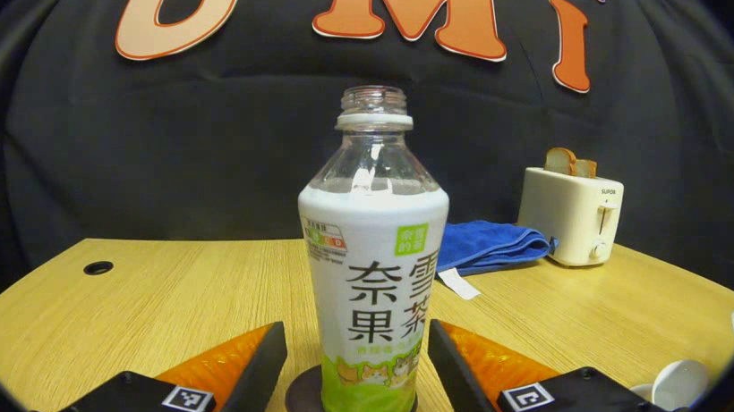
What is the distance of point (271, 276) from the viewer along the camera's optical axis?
351 millimetres

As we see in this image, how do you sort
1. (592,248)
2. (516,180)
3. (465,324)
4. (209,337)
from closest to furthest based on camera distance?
(209,337)
(465,324)
(592,248)
(516,180)

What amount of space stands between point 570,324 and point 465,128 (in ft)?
1.265

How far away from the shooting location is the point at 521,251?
0.393 meters

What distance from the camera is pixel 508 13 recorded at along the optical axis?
0.389 meters

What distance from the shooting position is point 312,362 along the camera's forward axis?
200 mm

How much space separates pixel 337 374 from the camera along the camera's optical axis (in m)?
0.117

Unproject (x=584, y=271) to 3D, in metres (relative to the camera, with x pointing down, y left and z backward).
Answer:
(0.119, -0.353, -0.353)

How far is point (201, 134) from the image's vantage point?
0.386 m

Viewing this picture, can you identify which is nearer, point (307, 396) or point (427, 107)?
point (307, 396)

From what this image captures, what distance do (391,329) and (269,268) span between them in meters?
0.308

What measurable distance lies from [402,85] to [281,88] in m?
0.189

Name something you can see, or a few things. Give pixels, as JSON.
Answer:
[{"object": "water bottle", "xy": [372, 272]}]

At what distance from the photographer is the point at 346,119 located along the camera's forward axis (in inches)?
4.08

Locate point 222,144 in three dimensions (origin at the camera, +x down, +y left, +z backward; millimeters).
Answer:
(-111, 226, -400)

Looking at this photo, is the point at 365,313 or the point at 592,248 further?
the point at 592,248

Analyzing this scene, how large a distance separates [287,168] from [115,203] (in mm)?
355

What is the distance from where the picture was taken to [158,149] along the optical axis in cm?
37.7
